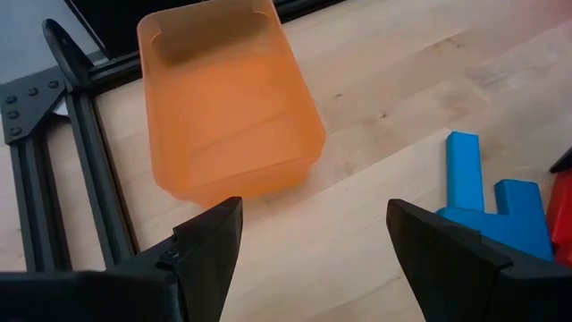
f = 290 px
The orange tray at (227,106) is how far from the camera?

The orange tray at (227,106) appears at a camera distance of 303 millimeters.

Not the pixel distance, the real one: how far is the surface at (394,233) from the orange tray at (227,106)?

The direct distance between the surface at (394,233) and the orange tray at (227,106) works out to 242 millimeters.

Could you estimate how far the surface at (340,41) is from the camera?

The surface at (340,41) lies at roughly 341 millimeters from the camera.

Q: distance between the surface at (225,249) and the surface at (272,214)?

A straight line from the surface at (225,249) to the surface at (272,214) would be 173 millimeters long.

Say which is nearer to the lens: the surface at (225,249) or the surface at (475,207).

In the comparison between the surface at (225,249) and the surface at (475,207), the closer to the camera is the surface at (225,249).

